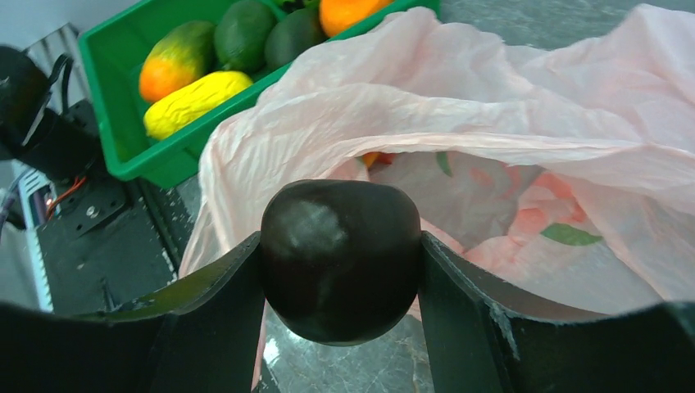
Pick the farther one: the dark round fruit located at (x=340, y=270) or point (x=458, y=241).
point (x=458, y=241)

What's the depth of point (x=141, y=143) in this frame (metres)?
0.377 m

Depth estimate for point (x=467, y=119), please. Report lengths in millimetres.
188 mm

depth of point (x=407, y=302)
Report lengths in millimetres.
124 mm

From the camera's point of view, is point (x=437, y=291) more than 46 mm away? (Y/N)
Y

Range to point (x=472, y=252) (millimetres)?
259 mm

